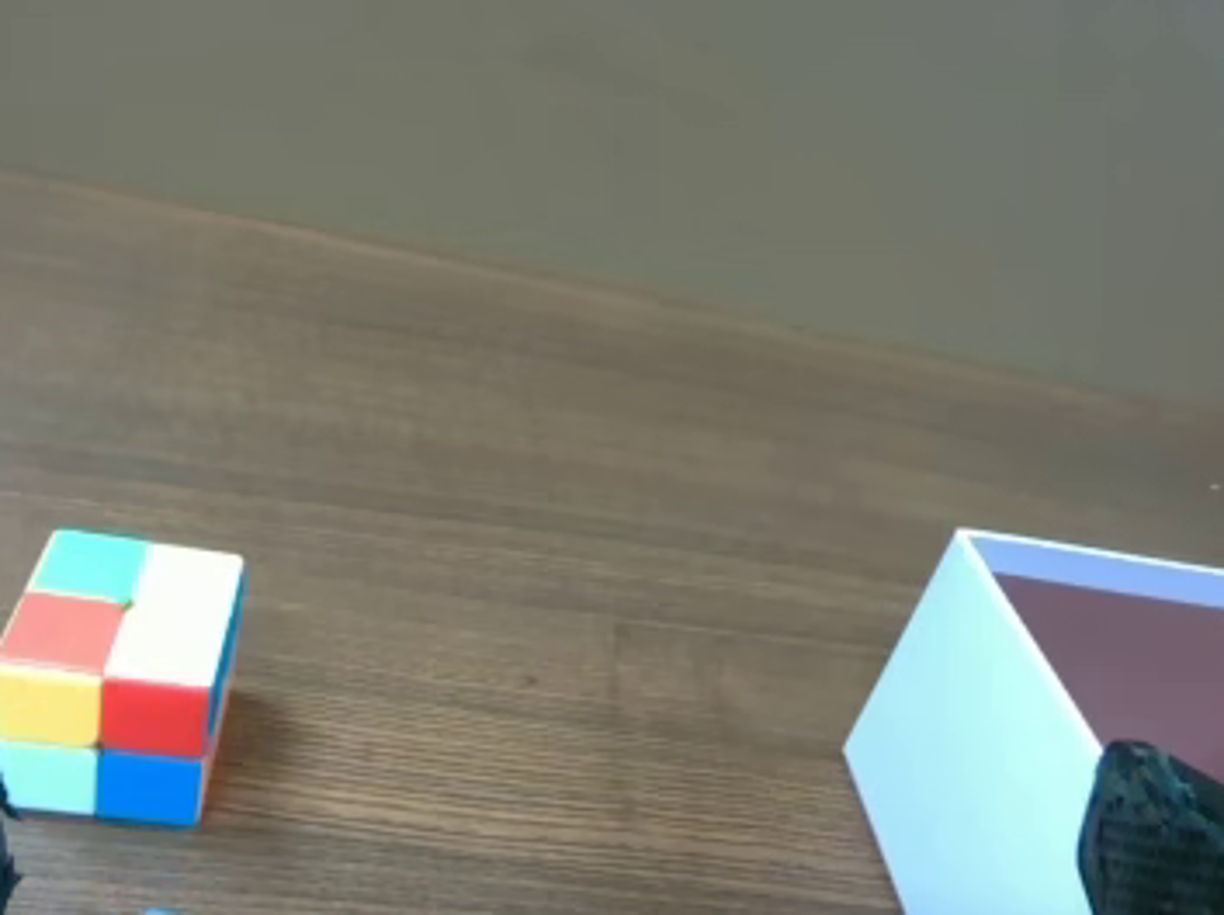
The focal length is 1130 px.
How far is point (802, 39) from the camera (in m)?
0.562
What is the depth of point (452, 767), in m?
0.317
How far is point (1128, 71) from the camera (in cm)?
57.4
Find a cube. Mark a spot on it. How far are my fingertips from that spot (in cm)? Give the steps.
Where the fingertips would meet: pixel (539, 797), depth ≈ 9.5 cm
Cube: pixel (119, 639), depth ≈ 26.2 cm
Forward = object depth - fingertip depth = 26.2 - 9.5 = 16.7 cm
Right of the fingertips ≈ -10.0 cm
Down from the fingertips ≈ 2.2 cm
Straight-line distance = sqrt(forward^2 + right^2 + down^2) = sqrt(16.7^2 + (-10.0)^2 + 2.2^2) = 19.6 cm
